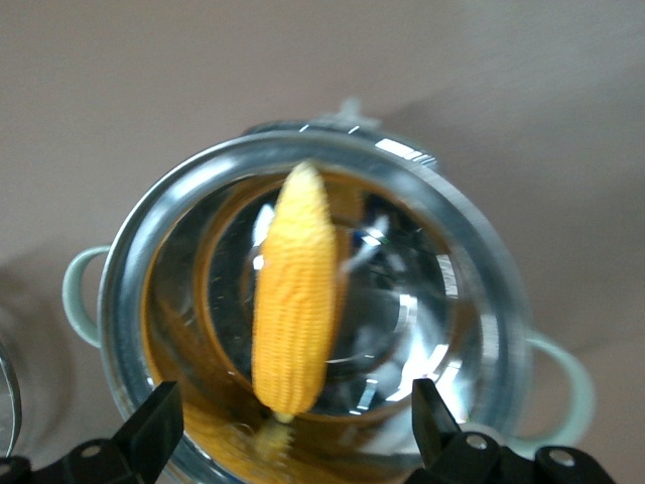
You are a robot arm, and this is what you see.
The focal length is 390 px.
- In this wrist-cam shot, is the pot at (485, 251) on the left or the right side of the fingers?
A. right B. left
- A
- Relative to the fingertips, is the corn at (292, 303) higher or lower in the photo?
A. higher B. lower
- A
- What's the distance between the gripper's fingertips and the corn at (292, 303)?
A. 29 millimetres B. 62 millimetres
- B
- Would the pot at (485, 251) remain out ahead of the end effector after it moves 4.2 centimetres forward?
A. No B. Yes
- A
